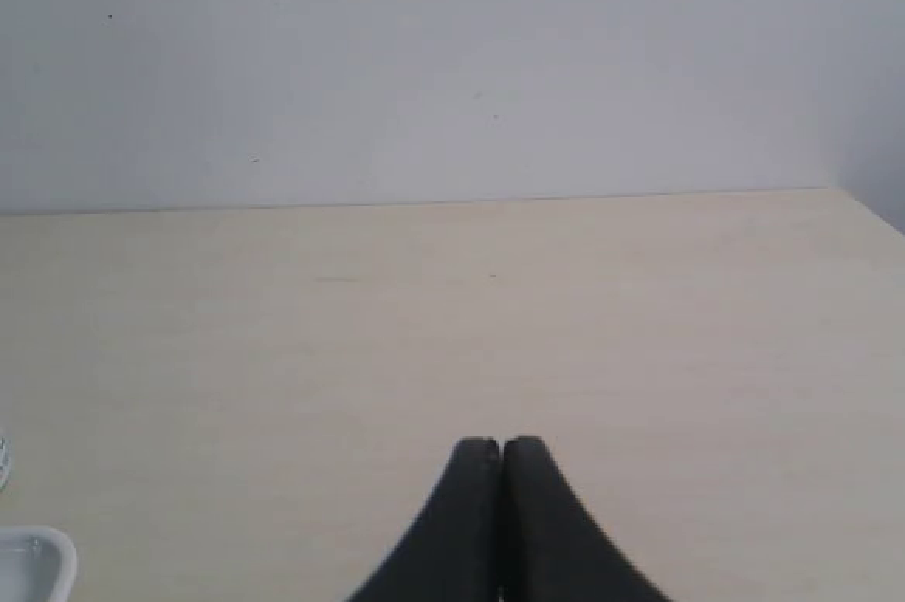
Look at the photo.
Q: Relative to the gripper's current aim, how far over and up or down is the tray located at (34, 599)?
(A) right by 19 centimetres, then up by 16 centimetres (B) right by 19 centimetres, then down by 16 centimetres (C) left by 19 centimetres, then up by 16 centimetres (D) left by 19 centimetres, then down by 16 centimetres
A: (D)
Q: Tell me the along-axis distance from the gripper's tips to the tray located at (34, 599).
(A) 3 centimetres (B) 34 centimetres (C) 7 centimetres (D) 15 centimetres
A: (D)
